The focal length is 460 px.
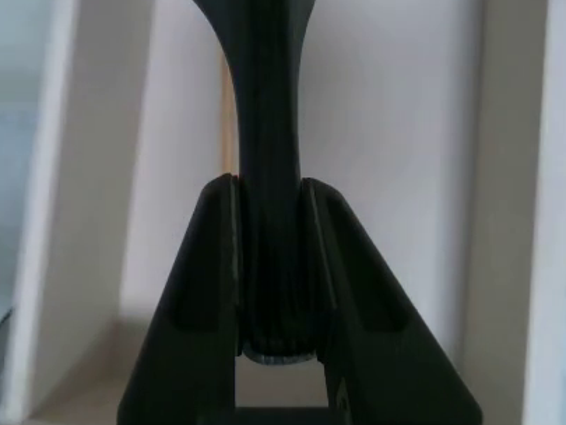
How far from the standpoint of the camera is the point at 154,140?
1.391 feet

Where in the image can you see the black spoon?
(260, 38)

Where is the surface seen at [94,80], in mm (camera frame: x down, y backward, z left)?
(-106, -350, 152)

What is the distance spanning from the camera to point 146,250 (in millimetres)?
427

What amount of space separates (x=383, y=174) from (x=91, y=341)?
0.952 feet

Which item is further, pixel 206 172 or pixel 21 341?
pixel 206 172

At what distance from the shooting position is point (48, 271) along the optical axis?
12.52 inches

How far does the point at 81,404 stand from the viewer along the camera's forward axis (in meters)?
0.357

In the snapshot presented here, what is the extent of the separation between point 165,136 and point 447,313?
11.67 inches

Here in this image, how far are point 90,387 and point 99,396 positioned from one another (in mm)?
16

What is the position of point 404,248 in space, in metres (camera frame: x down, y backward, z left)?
(0.030, -0.400, -0.102)

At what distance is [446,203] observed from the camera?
0.394 m

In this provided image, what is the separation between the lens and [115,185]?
395 mm

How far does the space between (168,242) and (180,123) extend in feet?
0.372

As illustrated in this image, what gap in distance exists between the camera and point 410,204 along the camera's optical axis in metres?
0.397

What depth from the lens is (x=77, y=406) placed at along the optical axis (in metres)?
0.353
